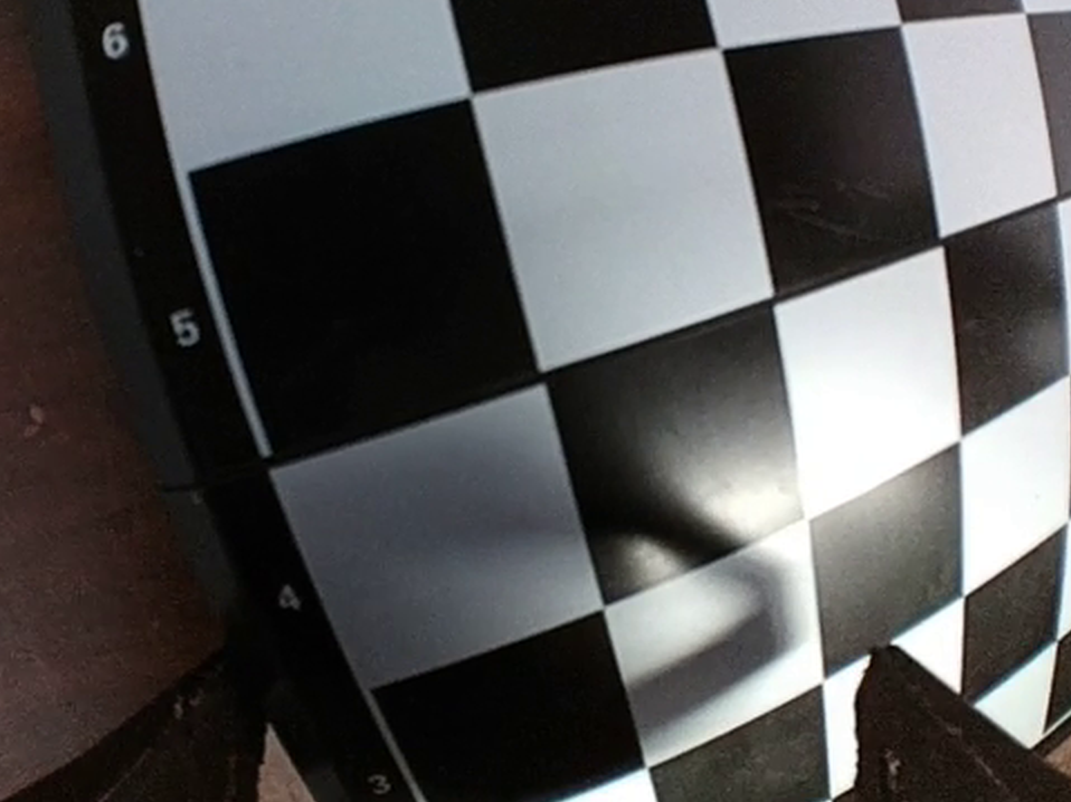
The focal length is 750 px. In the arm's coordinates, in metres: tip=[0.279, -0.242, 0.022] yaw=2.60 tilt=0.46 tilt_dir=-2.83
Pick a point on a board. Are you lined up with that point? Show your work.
Board: pixel (662, 206)
Spot straight below the gripper: (564, 696)
Offset right in the picture ~ 0.011 m
Offset up in the picture ~ 0.065 m
Picture right, in the arm's axes = (cos(yaw), sin(yaw)) = (cos(2.60), sin(2.60)) = (-0.857, 0.516)
Picture up, in the arm's axes = (-sin(yaw), cos(yaw)) = (-0.516, -0.857)
Move = offset right * picture right + offset up * picture up = 0.011 * (-0.857, 0.516) + 0.065 * (-0.516, -0.857) = (-0.043, -0.050) m
Target = tip + move = (0.279, -0.242) + (-0.043, -0.050) = (0.236, -0.292) m
Distance to move = sqrt((-0.043)**2 + (-0.050)**2) = 0.066 m
Lined up (within 0.02 m)? 0.066 >= 0.02, so no
